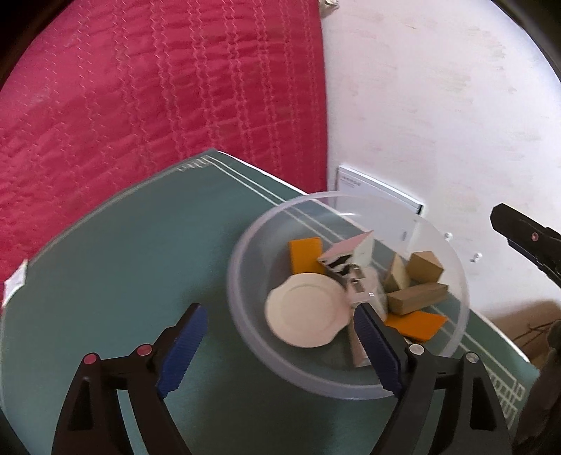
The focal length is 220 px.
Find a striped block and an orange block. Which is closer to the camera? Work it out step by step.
Striped block: pixel (336, 261), depth: about 17.7 cm
Orange block: pixel (305, 253), depth: about 20.5 cm
Comparison: 17.7 < 20.5
Closer to the camera: striped block
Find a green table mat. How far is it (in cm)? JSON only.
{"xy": [105, 265], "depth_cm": 24.3}
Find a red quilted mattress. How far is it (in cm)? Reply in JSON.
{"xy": [140, 104], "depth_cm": 36.0}
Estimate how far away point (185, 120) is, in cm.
46.5
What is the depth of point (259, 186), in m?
0.35
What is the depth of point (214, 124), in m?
0.52
